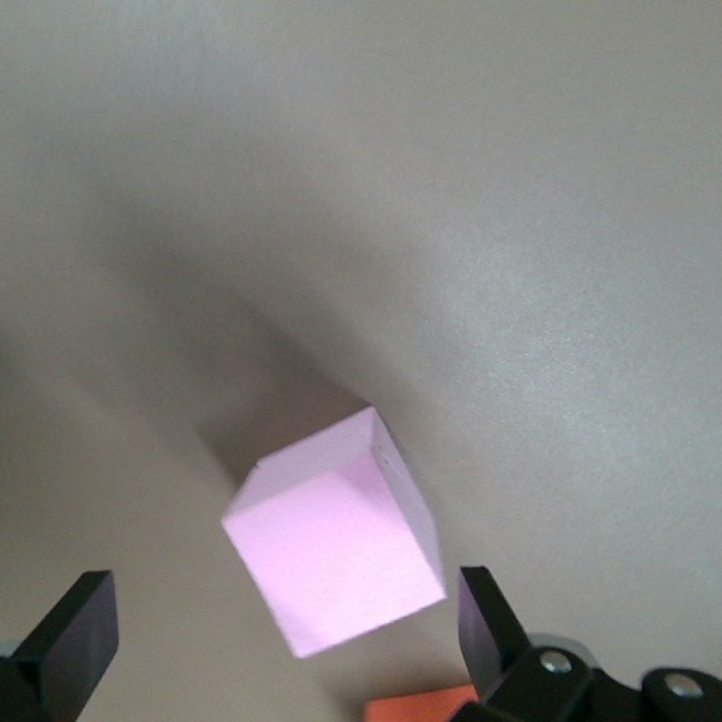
* **the purple block lateral offset:** right by 1.2 cm
* **the purple block depth estimate:** 20.4 cm
